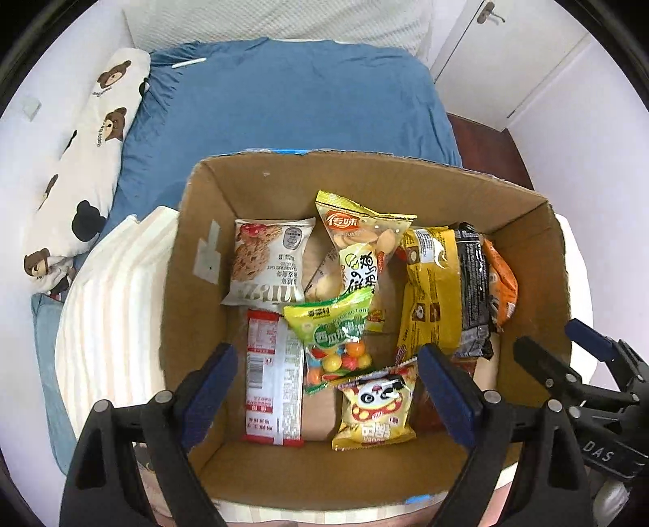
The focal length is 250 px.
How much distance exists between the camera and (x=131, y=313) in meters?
0.206

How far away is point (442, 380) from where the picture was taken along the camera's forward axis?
8.1 centimetres

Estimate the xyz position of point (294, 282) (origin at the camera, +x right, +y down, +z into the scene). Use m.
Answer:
(-0.026, 0.010, 0.216)

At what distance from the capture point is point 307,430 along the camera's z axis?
0.687ft

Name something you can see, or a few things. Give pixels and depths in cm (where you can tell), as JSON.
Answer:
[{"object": "blue bedsheet", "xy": [292, 97], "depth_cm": 76.0}, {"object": "bear-print pillow", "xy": [81, 162]}, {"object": "yellow cartoon snack pack", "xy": [375, 410], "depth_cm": 19.9}, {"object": "green candy bag", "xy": [333, 337], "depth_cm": 20.4}, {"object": "white cookie bag", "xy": [270, 262], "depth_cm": 21.9}, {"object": "cardboard box", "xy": [260, 174], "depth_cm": 17.6}]

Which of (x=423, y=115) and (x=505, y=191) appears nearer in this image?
(x=505, y=191)

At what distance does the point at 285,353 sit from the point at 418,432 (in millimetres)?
159

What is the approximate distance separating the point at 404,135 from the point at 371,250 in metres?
0.801

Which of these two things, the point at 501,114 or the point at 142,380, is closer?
the point at 142,380

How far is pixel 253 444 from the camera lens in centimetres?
19.2

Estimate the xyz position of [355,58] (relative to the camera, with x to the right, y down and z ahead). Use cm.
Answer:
(14.2, -99.7, 85.0)

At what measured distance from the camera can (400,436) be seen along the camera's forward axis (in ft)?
0.644

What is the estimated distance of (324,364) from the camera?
20.6 centimetres

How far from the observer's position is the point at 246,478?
136mm

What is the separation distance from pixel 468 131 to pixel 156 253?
1923 millimetres

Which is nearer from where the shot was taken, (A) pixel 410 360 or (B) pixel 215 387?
(B) pixel 215 387

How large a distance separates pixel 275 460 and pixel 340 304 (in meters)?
0.152

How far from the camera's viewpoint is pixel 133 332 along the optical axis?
203 mm
